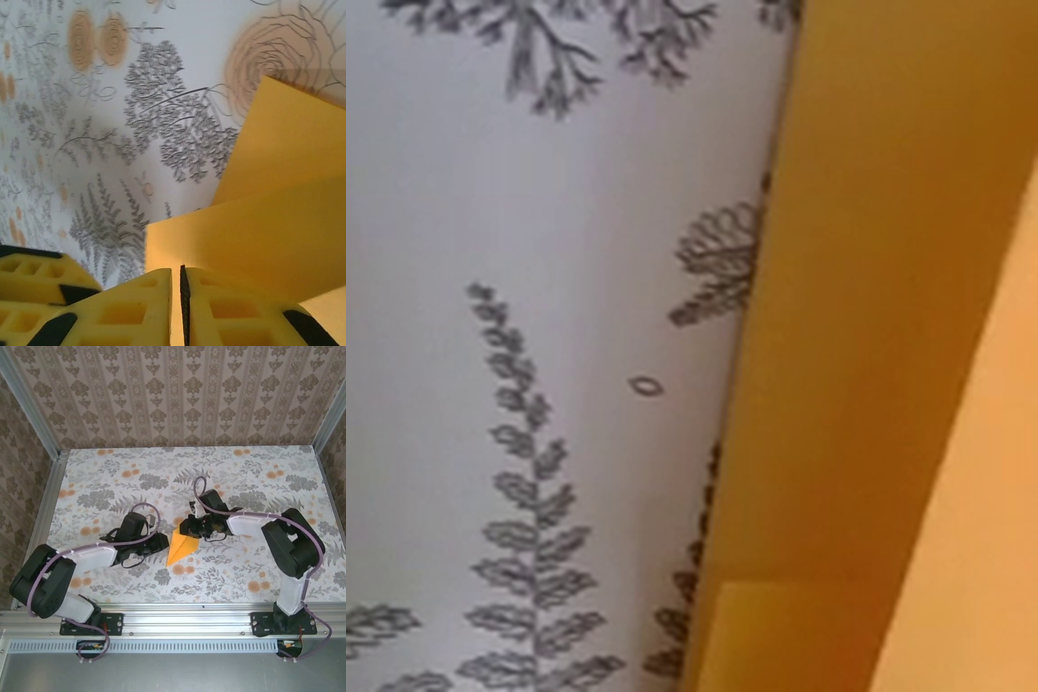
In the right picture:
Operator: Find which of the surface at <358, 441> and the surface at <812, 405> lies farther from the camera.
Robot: The surface at <812, 405>
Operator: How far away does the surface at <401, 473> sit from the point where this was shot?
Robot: 11.5cm
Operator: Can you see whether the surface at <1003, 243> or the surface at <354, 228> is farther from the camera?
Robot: The surface at <1003, 243>
